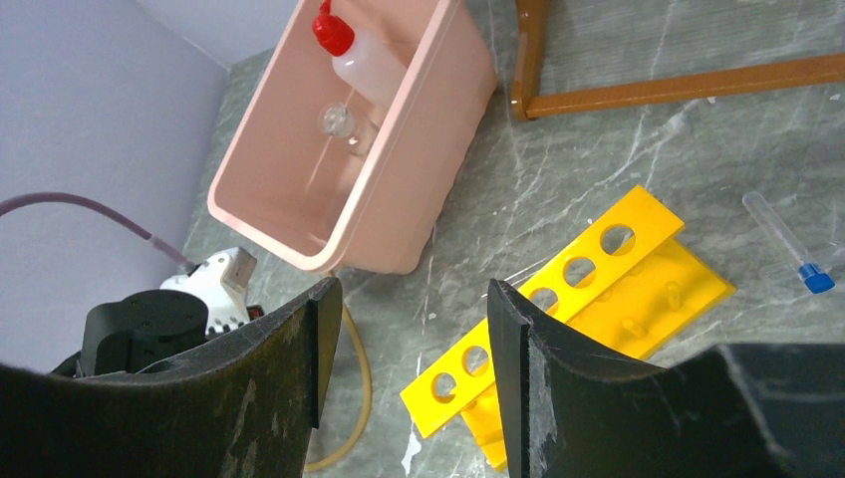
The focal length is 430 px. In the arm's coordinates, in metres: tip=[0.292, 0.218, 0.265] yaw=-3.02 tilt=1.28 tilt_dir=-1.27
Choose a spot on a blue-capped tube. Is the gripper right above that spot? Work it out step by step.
Blue-capped tube: pixel (787, 244)
Spot straight below the gripper: (587, 352)
Gap right in the picture: about 0.145 m
Gap up in the picture: about 0.064 m
Picture right, in the arm's axes = (cos(yaw), sin(yaw)) = (cos(-3.02), sin(-3.02)) = (-0.993, -0.121)
Picture up, in the arm's axes = (-sin(yaw), cos(yaw)) = (0.121, -0.993)
Move = gap right * picture right + gap up * picture up = 0.145 * (-0.993, -0.121) + 0.064 * (0.121, -0.993) = (-0.136, -0.081) m
New position = tip + move = (0.292, 0.218) + (-0.136, -0.081) = (0.156, 0.137) m
Distance to move = sqrt((-0.136)^2 + (-0.081)^2) = 0.158 m
Lined up (within 0.02 m)? 0.158 >= 0.02, so no
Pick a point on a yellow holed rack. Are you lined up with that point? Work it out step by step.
Yellow holed rack: pixel (598, 269)
Spot straight below the gripper: (587, 352)
Gap right in the picture: about 0.033 m
Gap up in the picture: about 0.044 m
Picture right, in the arm's axes = (cos(yaw), sin(yaw)) = (cos(-3.02), sin(-3.02)) = (-0.993, -0.121)
Picture up, in the arm's axes = (-sin(yaw), cos(yaw)) = (0.121, -0.993)
Move = gap right * picture right + gap up * picture up = 0.033 * (-0.993, -0.121) + 0.044 * (0.121, -0.993) = (-0.027, -0.048) m
New position = tip + move = (0.292, 0.218) + (-0.027, -0.048) = (0.265, 0.170) m
Distance to move = sqrt((-0.027)^2 + (-0.048)^2) = 0.055 m
Lined up (within 0.02 m)? 0.055 >= 0.02, so no
